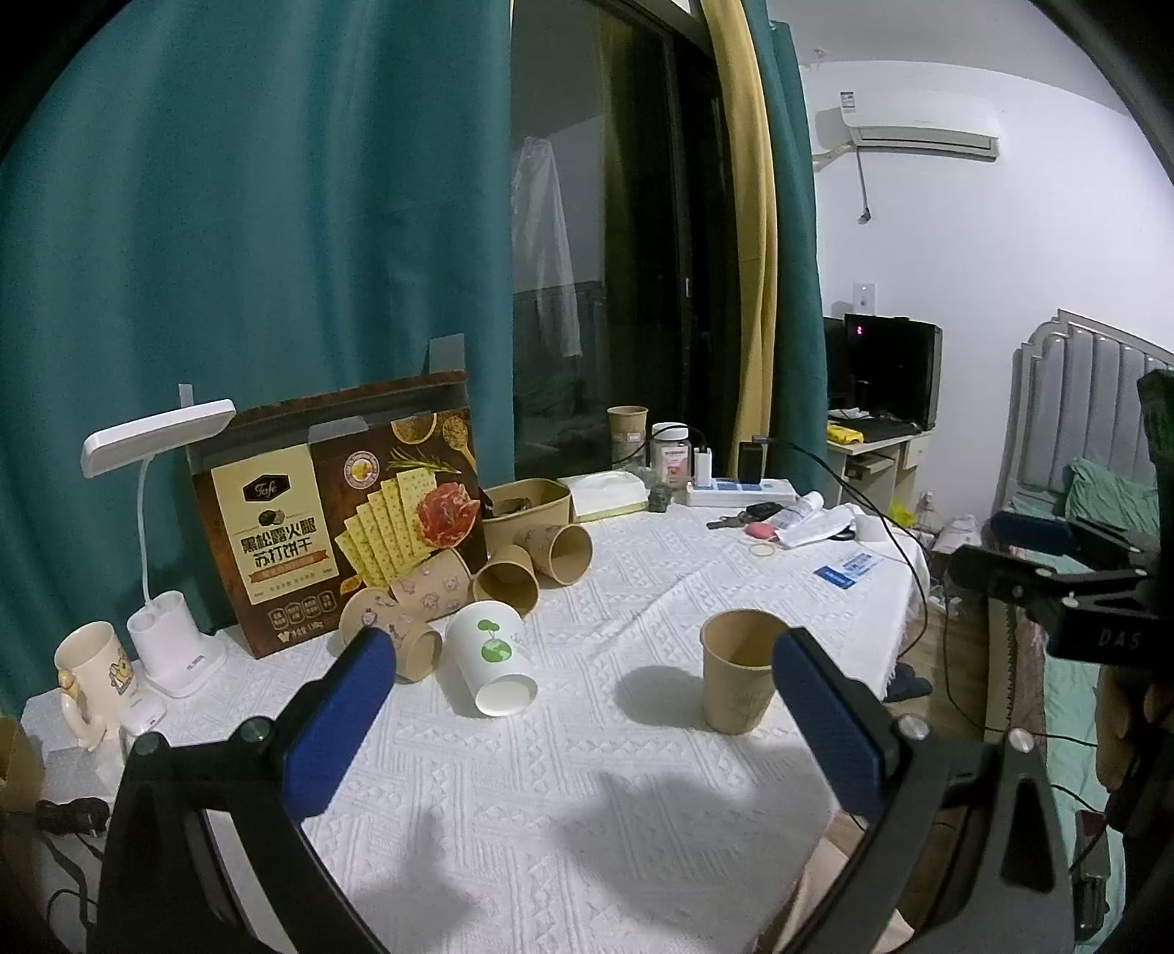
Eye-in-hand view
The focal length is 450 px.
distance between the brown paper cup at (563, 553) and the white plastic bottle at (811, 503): 40.8 centimetres
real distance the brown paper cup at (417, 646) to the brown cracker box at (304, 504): 19.0 centimetres
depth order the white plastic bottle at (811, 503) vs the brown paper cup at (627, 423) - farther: the brown paper cup
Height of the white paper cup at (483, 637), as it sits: 6.6 centimetres
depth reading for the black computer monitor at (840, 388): 159.4 centimetres
